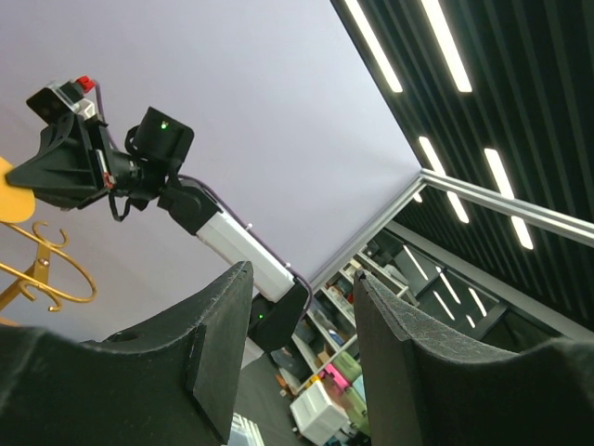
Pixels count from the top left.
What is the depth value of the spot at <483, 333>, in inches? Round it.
156 inches
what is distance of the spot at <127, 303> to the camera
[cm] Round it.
84 centimetres
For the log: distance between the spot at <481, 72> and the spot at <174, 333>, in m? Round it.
2.61 metres
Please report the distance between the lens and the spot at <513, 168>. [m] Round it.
2.62 metres
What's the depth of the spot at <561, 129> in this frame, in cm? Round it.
208 centimetres
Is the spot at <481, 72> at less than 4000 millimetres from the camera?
yep
